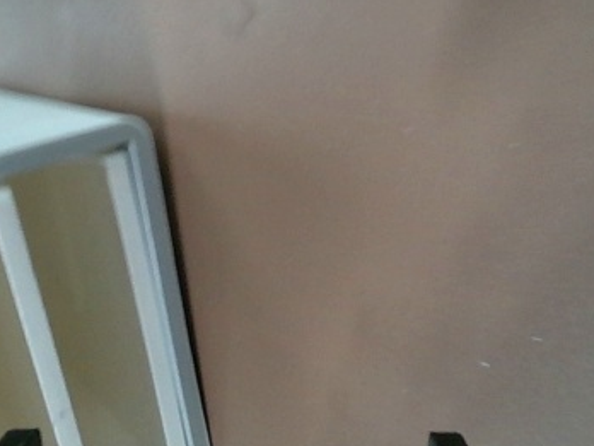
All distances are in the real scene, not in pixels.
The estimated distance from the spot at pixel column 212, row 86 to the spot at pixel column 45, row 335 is 0.16 m.
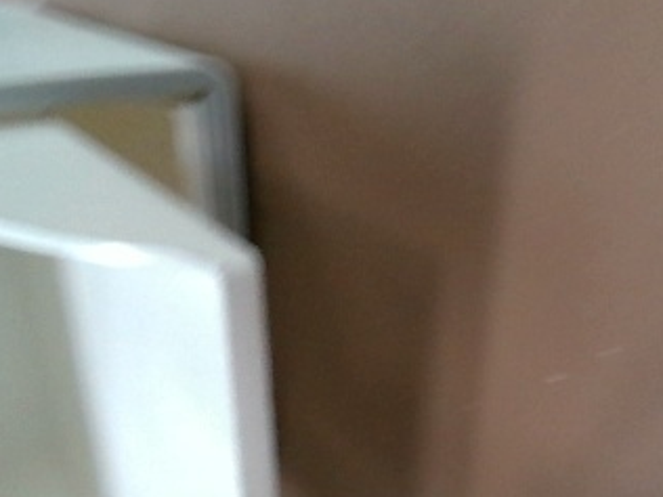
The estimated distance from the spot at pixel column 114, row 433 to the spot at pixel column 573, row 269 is 0.24 m.
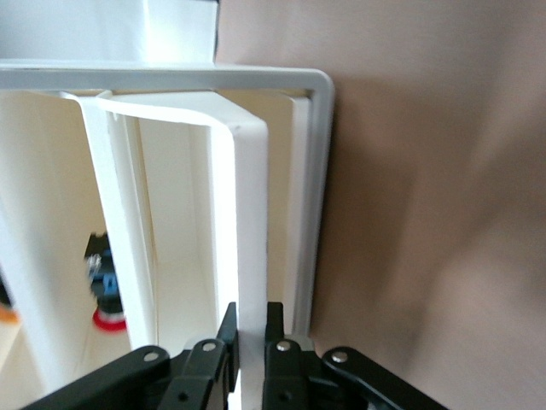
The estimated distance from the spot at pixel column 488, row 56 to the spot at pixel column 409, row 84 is 0.04 m.
